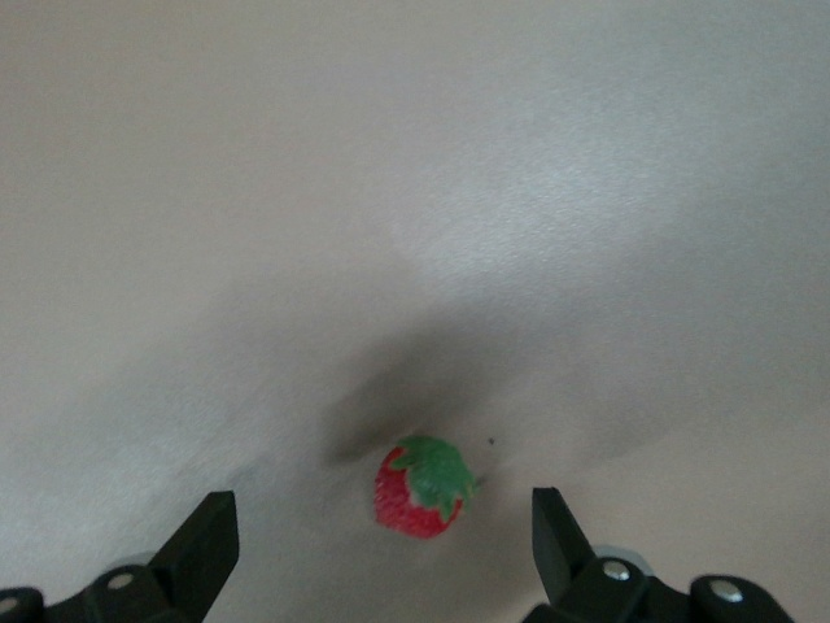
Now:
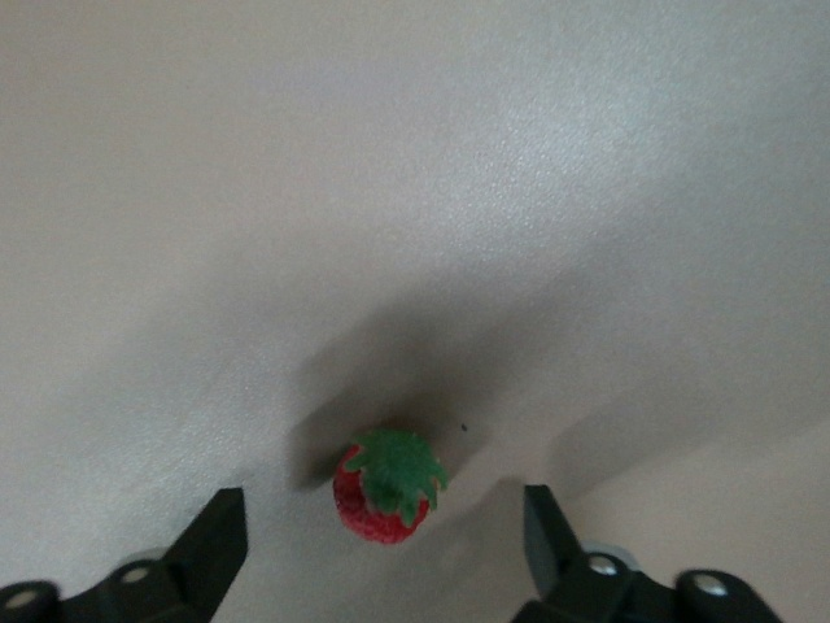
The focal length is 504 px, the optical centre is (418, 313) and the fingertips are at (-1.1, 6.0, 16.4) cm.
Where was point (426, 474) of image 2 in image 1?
[461, 477]
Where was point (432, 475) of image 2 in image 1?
[466, 479]
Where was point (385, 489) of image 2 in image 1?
[427, 487]
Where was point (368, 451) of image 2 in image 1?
[413, 453]
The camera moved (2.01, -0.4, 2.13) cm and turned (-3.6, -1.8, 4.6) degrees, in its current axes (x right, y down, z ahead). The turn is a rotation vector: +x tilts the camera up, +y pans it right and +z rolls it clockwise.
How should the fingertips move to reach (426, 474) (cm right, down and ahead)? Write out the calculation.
Same point in image 1: (461, 477)
Lens distortion: small
Corrected for the turn = (461, 477) rotated by (3.6, 1.8, -4.6) degrees = (488, 439)
Shift in x = 488 - 426 = 62 px
Pixels from centre = 488 - 418 = 70 px
Depth = (focal length * move right - pixels from centre * move ahead) / shift = (504 * 2.01 - 70 * 2.13) / 62 = (1013.04 - 149.1) / 62 = 863.94 / 62 = 13.9 cm
Right of the camera = (x - centre x) * depth / focal length = (426 - 418) * 13.9 / 504 = 0.2 cm
Down from the camera = (y - centre y) * depth / focal length = (474 - 313) * 13.9 / 504 = 4.4 cm
Offset = (right, down, depth) - fingertips = (0.2, 4.4, 13.9) - (-1.1, 6.0, 16.4) = (1.3, -1.6, -2.5) cm
Between the fingers? maybe
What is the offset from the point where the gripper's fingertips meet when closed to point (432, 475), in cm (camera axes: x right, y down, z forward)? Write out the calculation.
Same point in image 1: (466, 479)
Lens distortion: small
Corrected for the turn = (466, 479) rotated by (3.6, 1.8, -4.6) degrees = (493, 440)
Shift in x = 493 - 432 = 61 px
Pixels from centre = 493 - 418 = 75 px
Depth = (focal length * move right - pixels from centre * move ahead) / shift = (504 * 2.01 - 75 * 2.13) / 61 = (1013.04 - 159.75) / 61 = 853.29 / 61 = 14.0 cm
Right of the camera = (x - centre x) * depth / focal length = (432 - 418) * 14.0 / 504 = 0.4 cm
Down from the camera = (y - centre y) * depth / focal length = (475 - 313) * 14.0 / 504 = 4.5 cm
Offset = (right, down, depth) - fingertips = (0.4, 4.5, 14.0) - (-1.1, 6.0, 16.4) = (1.5, -1.5, -2.4) cm
Between the fingers? maybe
